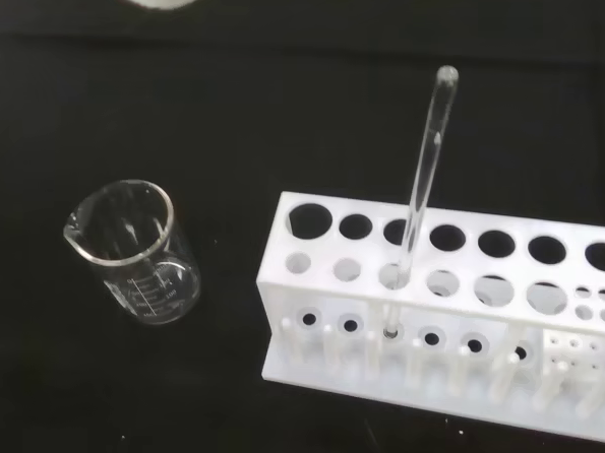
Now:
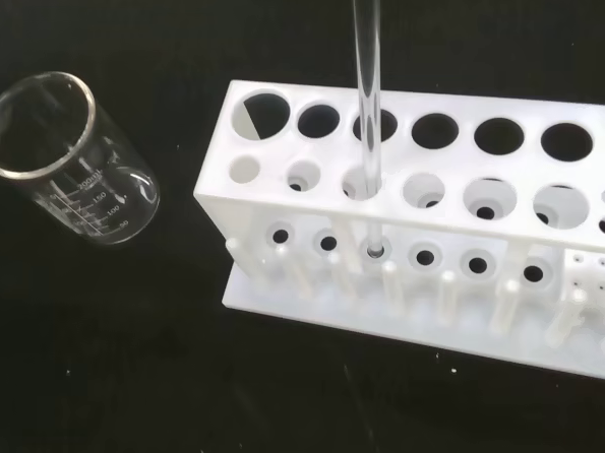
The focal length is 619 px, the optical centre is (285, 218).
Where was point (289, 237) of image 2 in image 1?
[316, 320]
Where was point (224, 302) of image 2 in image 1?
[263, 375]
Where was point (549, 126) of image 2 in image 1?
[533, 238]
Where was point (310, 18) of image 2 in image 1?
[324, 140]
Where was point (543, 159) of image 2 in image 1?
[531, 262]
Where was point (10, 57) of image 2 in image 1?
[61, 160]
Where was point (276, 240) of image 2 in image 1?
[305, 322]
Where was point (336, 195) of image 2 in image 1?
[375, 285]
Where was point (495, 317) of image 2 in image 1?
[494, 387]
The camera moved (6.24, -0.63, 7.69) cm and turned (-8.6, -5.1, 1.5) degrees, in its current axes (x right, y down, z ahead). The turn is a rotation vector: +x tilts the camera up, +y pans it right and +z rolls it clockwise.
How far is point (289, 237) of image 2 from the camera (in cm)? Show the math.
Match in image 1: (316, 320)
Lens distortion: small
Without the rotation = (316, 320) rotated by (8.6, 5.1, -1.5) degrees = (372, 225)
Shift in x = 372 - 289 = 83 px
Pixels from centre = 372 - 285 = 87 px
Depth = (focal length * move right - pixels from centre * move ahead) / shift = (619 * 6.24 - 87 * 7.69) / 83 = (3862.56 - 669.03) / 83 = 3193.53 / 83 = 38.5 cm
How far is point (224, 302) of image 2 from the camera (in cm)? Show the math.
Match in image 1: (263, 375)
Lens distortion: small
Without the rotation = (263, 375) rotated by (8.6, 5.1, -1.5) degrees = (321, 279)
Shift in x = 321 - 224 = 97 px
Pixels from centre = 321 - 285 = 36 px
Depth = (focal length * move right - pixels from centre * move ahead) / shift = (619 * 6.24 - 36 * 7.69) / 97 = (3862.56 - 276.84) / 97 = 3585.72 / 97 = 37.0 cm
